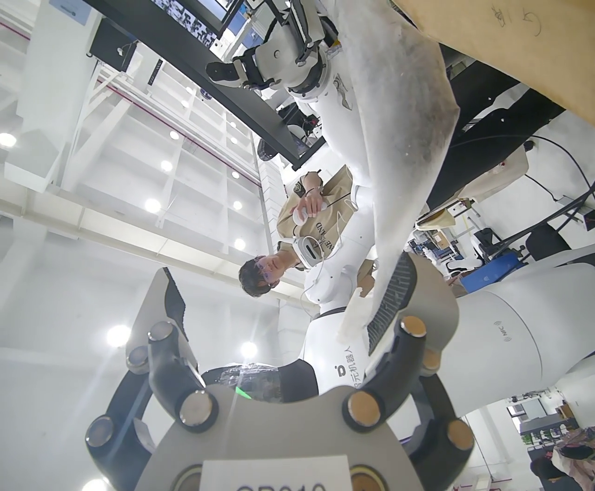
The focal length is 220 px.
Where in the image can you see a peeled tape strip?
[399, 138]

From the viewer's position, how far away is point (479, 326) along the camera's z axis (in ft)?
1.28

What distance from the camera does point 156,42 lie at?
497mm

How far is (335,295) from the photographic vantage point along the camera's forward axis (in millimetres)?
561

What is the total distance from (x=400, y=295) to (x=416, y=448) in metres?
0.05

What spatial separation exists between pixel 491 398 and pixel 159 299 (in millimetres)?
540

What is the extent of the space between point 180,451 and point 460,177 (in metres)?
0.94

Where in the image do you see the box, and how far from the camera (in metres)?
(512, 47), 0.119 metres

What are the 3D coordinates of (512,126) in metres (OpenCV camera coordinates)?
(0.652, -0.362, 0.595)

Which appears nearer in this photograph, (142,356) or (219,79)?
(142,356)

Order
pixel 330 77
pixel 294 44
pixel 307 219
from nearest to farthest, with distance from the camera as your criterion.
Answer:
pixel 294 44 → pixel 330 77 → pixel 307 219

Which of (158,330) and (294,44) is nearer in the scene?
(158,330)

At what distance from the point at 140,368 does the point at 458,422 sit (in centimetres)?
10.2

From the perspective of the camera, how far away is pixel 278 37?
0.25 m

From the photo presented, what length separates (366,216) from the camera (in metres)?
0.54

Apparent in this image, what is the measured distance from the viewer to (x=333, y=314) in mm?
490

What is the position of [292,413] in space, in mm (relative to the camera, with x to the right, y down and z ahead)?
(0, 43, 58)

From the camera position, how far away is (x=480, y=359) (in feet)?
1.21

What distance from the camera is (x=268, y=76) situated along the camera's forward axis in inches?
10.82
